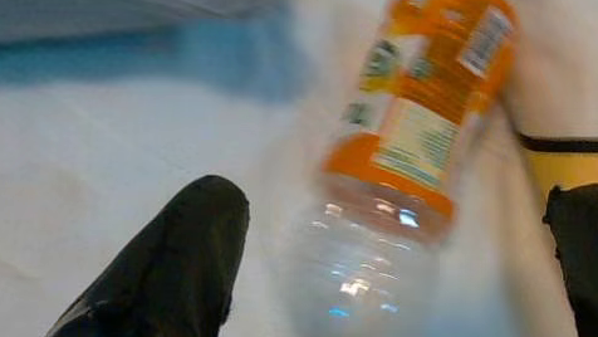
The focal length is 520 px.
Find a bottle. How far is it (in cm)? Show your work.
Pixel: (361, 263)
Edge pixels: (321, 193), (439, 243)
Apparent span = √((439 − 321)² + (243 − 193)²) = 128 px
Actual span ≈ 4.7 cm
Distance from the camera = focal length × actual span / apparent span = 520 × 4.7 / 128 = 19.1 cm
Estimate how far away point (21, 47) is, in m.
0.213
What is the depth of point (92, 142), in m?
0.204
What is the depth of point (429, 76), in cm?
18.0
